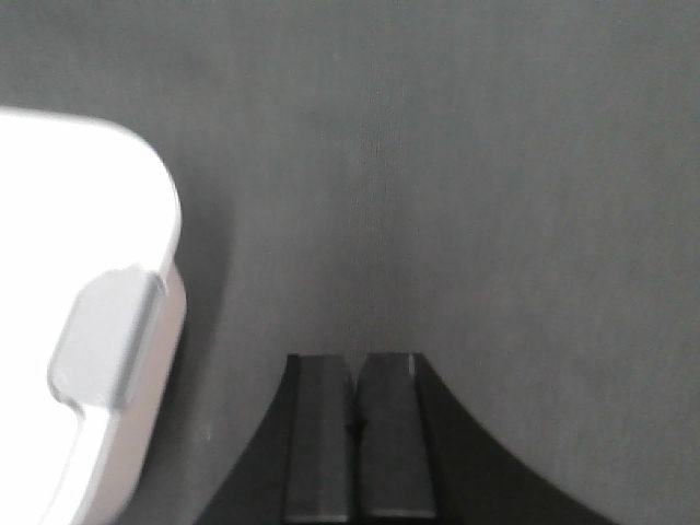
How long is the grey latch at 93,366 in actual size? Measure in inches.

2.5 inches

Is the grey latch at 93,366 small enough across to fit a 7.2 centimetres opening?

yes

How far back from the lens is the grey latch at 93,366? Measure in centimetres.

23.2 centimetres

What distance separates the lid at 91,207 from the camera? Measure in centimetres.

27.6 centimetres

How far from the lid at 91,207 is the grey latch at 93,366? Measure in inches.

3.4 inches

